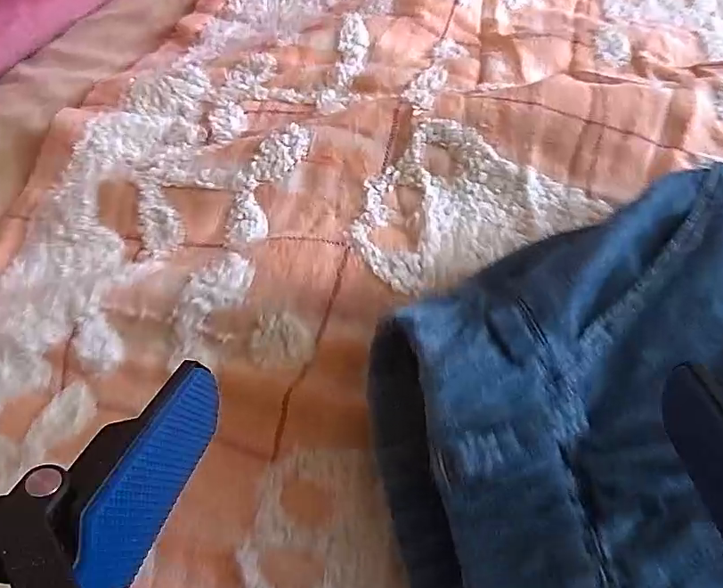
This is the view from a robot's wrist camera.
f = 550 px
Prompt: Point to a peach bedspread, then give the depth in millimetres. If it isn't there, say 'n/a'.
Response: 347,78, 213 mm

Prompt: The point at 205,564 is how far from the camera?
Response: Around 136 mm.

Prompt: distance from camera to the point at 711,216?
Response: It's about 153 mm away.

